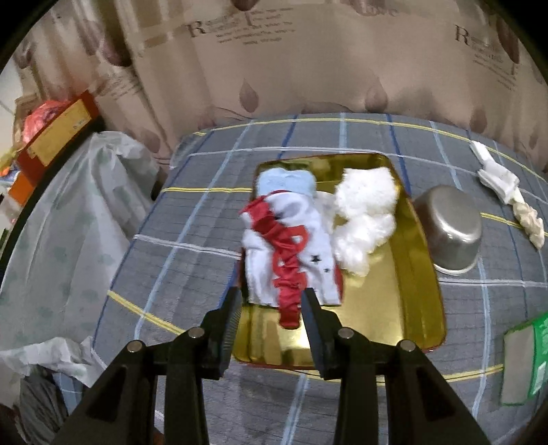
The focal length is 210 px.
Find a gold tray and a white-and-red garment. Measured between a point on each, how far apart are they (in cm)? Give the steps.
Gold tray: at (396, 303), depth ≈ 17.6 cm
White-and-red garment: at (286, 243), depth ≈ 18.5 cm
Difference across the image ≈ 12.9 cm
Depth difference = 18.5 - 17.6 = 0.9 cm
Total distance = √(difference across the image² + depth difference²) = √(12.9² + 0.9²) = 12.9 cm
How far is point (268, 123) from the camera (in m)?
0.425
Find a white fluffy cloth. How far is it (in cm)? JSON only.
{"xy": [364, 192], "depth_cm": 20.7}
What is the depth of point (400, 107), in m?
0.326
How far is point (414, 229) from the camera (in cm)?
17.4
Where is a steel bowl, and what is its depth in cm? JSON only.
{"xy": [449, 217], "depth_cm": 16.9}
